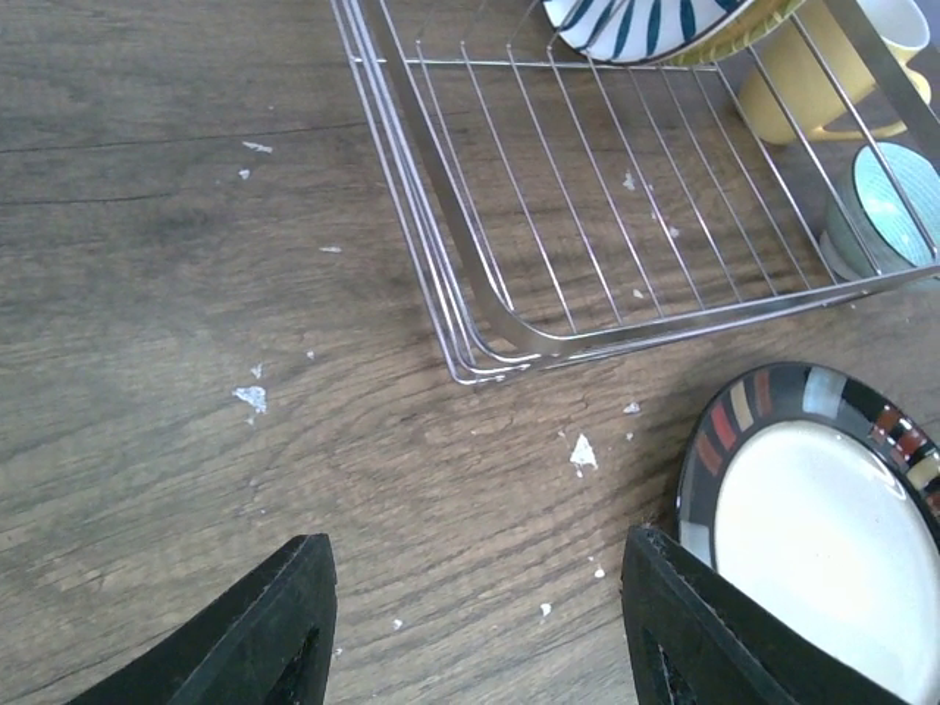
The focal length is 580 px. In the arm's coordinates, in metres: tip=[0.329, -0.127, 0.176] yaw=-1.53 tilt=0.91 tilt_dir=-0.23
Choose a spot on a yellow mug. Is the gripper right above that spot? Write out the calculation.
Yellow mug: pixel (799, 90)
Spot straight below the gripper: (355, 600)
Offset right in the picture ~ 0.280 m
Offset up in the picture ~ 0.330 m
Picture right, in the arm's axes = (cos(yaw), sin(yaw)) = (cos(-1.53), sin(-1.53)) = (0.041, -0.999)
Picture up, in the arm's axes = (-sin(yaw), cos(yaw)) = (0.999, 0.041)
Move = offset right * picture right + offset up * picture up = 0.280 * (0.041, -0.999) + 0.330 * (0.999, 0.041) = (0.341, -0.266) m
Goal = tip + move = (0.329, -0.127) + (0.341, -0.266) = (0.670, -0.393) m
Length of the move = sqrt(0.341**2 + (-0.266)**2) = 0.432 m
Lined up (within 0.02 m)? 0.432 >= 0.02, so no
